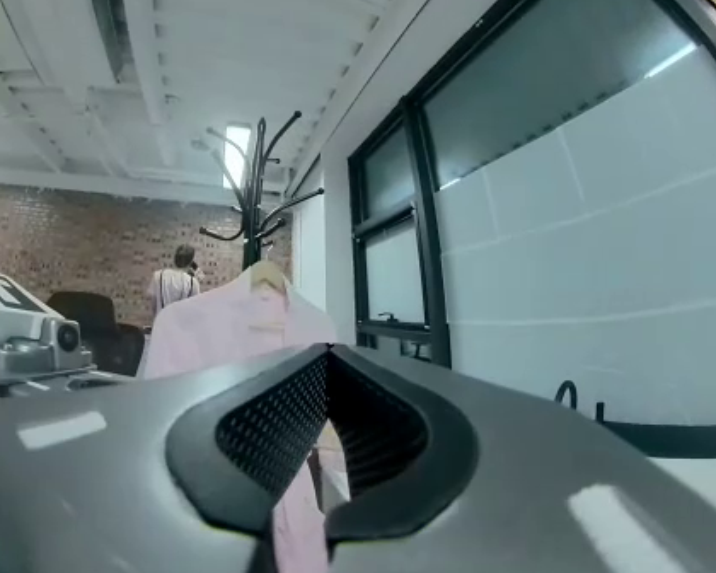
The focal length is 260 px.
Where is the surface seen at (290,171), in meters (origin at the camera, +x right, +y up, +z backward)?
(-0.877, 1.476, -3.017)

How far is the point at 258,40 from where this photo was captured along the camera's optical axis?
1.132 meters

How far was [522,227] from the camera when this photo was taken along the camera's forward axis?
1.058 m

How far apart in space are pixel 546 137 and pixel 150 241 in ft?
12.395

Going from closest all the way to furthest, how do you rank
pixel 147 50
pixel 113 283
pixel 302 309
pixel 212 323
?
pixel 212 323, pixel 302 309, pixel 147 50, pixel 113 283

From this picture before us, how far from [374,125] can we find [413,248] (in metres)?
1.149

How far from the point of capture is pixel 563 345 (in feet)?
3.071

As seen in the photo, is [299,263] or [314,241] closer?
[314,241]

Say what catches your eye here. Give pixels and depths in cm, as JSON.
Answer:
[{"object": "robe", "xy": [215, 309], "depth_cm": 48.2}, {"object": "brick wall", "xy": [98, 248], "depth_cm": 221.5}]

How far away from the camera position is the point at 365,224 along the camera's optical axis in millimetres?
2110

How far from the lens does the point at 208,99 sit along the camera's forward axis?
160.5cm

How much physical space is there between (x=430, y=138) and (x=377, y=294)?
1259mm

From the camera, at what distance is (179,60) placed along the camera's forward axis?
3.734ft

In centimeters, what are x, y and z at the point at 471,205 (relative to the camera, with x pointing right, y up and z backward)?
(62.7, 41.7, -129.7)

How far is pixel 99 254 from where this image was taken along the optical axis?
2.228 m

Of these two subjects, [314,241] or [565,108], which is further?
[314,241]

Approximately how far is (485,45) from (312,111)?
5.125 feet

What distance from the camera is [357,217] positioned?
7.729 feet
